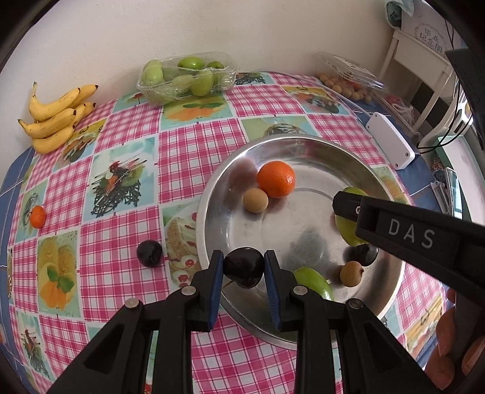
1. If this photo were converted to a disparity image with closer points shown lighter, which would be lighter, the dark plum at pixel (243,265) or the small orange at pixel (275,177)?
The dark plum
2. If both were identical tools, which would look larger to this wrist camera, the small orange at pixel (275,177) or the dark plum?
The dark plum
